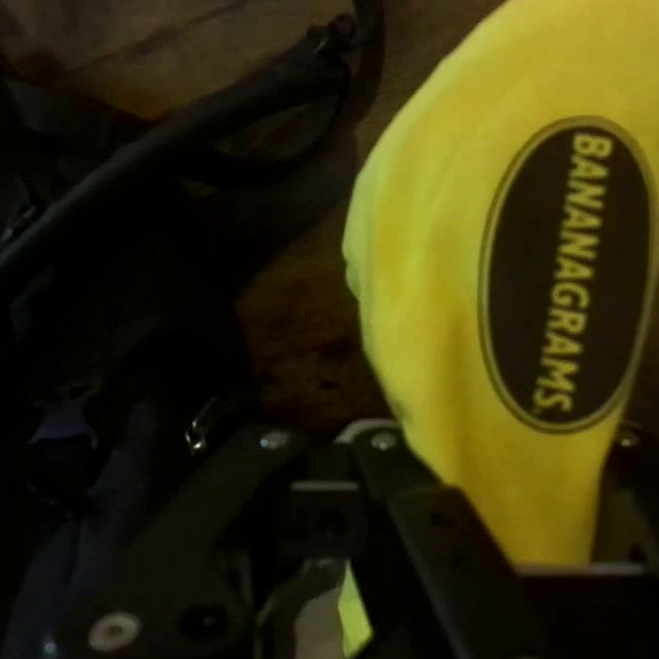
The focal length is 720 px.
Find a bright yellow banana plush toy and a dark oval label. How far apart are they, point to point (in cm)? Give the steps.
Bright yellow banana plush toy: pixel (505, 236), depth ~ 11.4 cm
Dark oval label: pixel (567, 246), depth ~ 11.4 cm
Difference across the image ~ 1.0 cm
Depth difference = 11.4 - 11.4 = 0.0 cm
Distance = sqrt(difference across the image**2 + depth difference**2) = sqrt(1.0**2 + 0.0**2) = 1.0 cm
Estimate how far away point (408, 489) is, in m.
0.11
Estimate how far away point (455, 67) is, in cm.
11.9
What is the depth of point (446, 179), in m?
0.12
